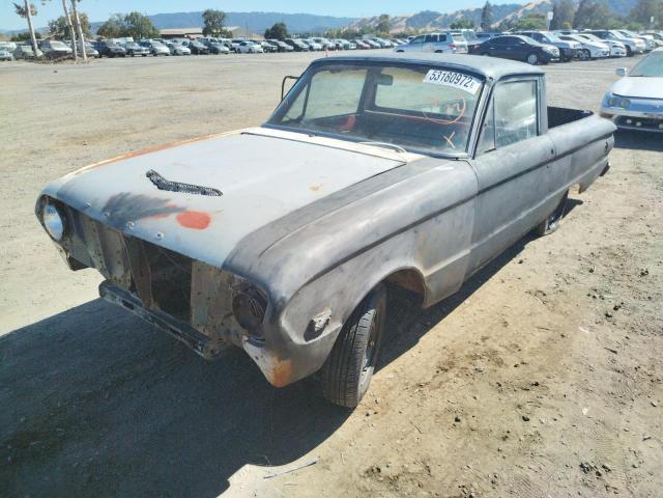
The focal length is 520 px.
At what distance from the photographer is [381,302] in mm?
2676

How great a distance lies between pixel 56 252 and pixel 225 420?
271cm

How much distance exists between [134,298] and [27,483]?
944mm

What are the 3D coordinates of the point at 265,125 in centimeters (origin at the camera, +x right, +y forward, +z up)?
(-51, 398, 96)

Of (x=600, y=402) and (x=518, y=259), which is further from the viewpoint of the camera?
(x=518, y=259)

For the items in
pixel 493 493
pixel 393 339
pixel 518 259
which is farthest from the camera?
pixel 518 259

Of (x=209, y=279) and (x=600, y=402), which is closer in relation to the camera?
(x=209, y=279)

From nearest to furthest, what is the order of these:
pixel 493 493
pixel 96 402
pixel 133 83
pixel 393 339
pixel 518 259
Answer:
1. pixel 493 493
2. pixel 96 402
3. pixel 393 339
4. pixel 518 259
5. pixel 133 83

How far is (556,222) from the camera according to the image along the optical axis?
207 inches

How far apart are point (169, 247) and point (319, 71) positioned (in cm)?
227

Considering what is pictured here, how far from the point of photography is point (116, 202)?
8.56 feet

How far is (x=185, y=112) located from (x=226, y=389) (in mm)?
9830

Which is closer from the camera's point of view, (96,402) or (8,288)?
(96,402)

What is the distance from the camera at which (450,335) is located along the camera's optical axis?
346 centimetres

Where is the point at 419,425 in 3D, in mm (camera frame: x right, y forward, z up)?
(453, 2666, -913)

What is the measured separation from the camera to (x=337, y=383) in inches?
101

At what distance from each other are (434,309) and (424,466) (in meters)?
1.51

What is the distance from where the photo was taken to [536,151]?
384cm

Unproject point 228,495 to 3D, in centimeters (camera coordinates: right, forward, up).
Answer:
(-45, 225, -107)

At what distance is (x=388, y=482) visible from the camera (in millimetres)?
2326

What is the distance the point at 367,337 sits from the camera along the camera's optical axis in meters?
2.54

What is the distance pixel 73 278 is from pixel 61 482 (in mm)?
2150

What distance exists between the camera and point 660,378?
306cm
